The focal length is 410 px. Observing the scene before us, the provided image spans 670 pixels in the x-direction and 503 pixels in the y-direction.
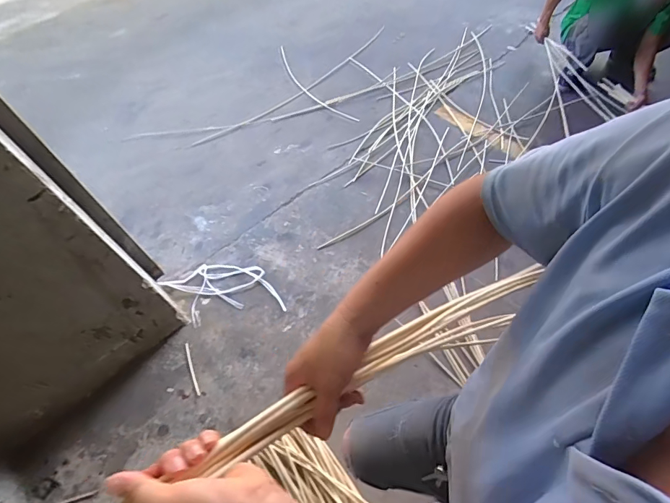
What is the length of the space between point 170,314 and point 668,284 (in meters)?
1.630

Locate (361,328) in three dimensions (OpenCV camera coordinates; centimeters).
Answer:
(2.8, 7.9, 42.2)

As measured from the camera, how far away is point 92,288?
1335 millimetres

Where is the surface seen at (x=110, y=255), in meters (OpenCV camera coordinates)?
(-0.665, 0.012, 1.284)

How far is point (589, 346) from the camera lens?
0.240m

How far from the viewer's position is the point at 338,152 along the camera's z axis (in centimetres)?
211.8

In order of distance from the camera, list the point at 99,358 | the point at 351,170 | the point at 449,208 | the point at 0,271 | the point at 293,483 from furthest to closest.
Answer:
the point at 351,170 > the point at 99,358 > the point at 293,483 > the point at 0,271 > the point at 449,208

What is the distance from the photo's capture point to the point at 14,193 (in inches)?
40.65

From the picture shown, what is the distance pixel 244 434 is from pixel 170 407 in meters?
1.267

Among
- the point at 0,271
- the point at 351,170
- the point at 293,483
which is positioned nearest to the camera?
the point at 0,271

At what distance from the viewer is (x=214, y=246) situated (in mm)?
1910

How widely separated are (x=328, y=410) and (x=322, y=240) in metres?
1.432

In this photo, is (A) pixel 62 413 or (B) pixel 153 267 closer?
(A) pixel 62 413

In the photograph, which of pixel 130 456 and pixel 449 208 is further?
pixel 130 456

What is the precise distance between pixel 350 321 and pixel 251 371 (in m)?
1.237

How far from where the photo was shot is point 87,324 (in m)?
1.397

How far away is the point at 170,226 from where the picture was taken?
2.032 metres

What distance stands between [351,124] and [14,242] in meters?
1.541

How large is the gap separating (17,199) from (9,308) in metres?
0.363

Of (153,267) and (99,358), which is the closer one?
(99,358)

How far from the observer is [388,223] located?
6.059 feet

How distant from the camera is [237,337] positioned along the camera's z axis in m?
1.619

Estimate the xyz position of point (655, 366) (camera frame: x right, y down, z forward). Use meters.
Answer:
(0.157, 0.056, 0.189)
